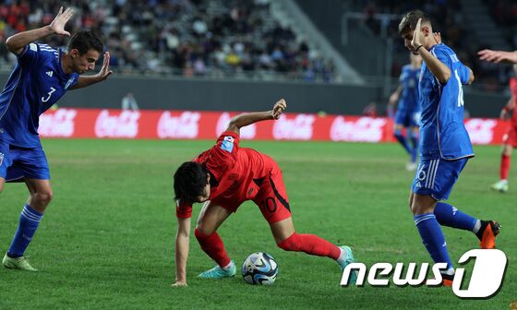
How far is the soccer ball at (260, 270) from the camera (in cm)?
1458.6
